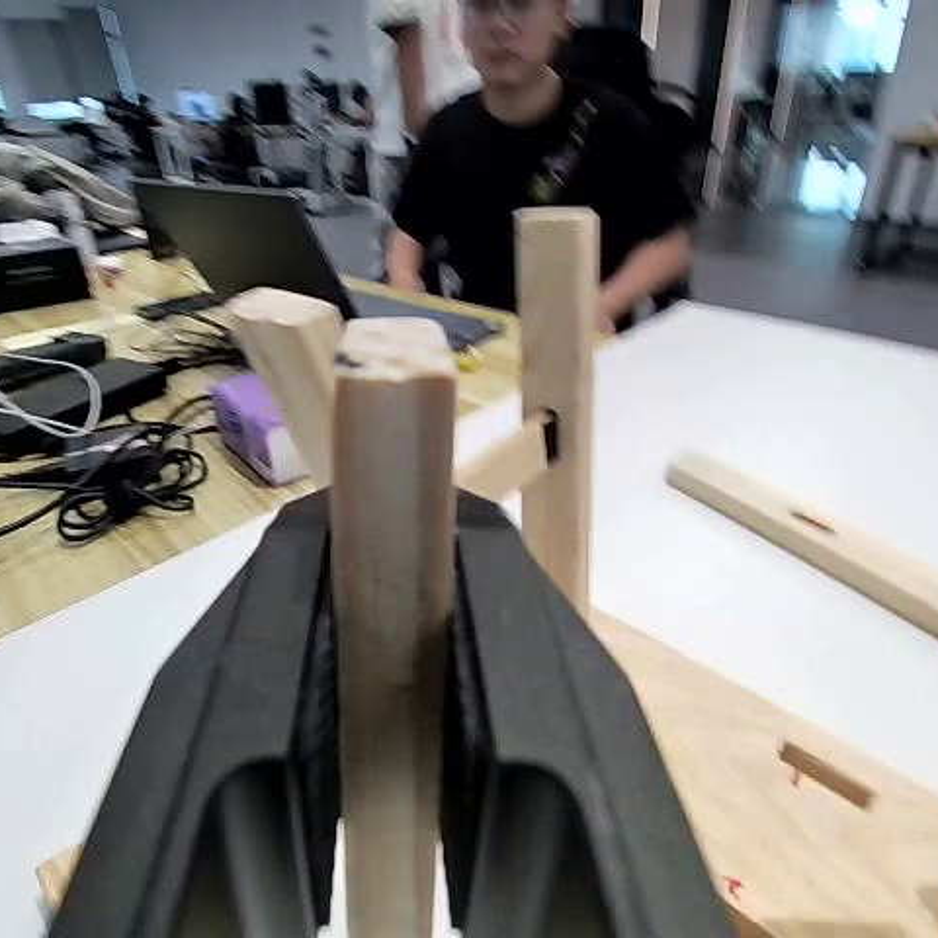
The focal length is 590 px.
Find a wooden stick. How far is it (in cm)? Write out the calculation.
Location: (393, 362)
Endpoints: (337, 628), (446, 628)
Size in pixels = 446 - 337 = 109 px
True size ≈ 1.2 cm
Distance from the camera = focal length × true size / size in pixels = 590 × 1.2 / 109 = 6.5 cm
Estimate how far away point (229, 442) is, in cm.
59.0
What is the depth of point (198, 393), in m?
0.749
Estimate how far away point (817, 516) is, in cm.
43.9
